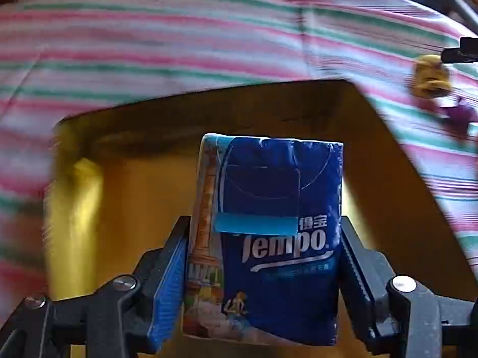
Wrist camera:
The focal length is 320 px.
The blue packet is approximately 49 mm in width.
